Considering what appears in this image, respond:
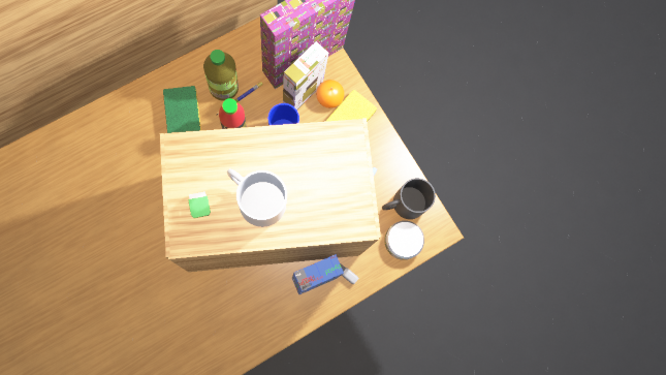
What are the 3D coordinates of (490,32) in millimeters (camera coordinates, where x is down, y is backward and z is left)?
(-551, -2287, -561)

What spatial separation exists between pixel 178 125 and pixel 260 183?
1.205ft

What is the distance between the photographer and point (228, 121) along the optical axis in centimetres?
134.2

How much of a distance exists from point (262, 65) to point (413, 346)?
104.6 centimetres

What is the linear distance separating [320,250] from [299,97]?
370 millimetres

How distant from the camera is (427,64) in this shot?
7.345 ft

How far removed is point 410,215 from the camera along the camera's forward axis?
141.8 cm

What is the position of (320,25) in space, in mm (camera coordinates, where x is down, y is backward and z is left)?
(-334, -1321, 26)

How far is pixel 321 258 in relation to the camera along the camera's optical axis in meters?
1.413

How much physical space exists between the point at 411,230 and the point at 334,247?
0.268 metres

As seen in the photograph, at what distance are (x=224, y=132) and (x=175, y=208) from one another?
0.165 meters

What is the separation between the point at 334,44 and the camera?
4.855 feet

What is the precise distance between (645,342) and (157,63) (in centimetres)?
176.3

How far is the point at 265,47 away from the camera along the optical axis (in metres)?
1.341

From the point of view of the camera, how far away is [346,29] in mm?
1438

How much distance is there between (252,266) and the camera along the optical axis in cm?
141.0

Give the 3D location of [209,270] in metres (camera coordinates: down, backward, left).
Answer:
(0.180, -1.399, 0.270)

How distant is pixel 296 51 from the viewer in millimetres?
1369
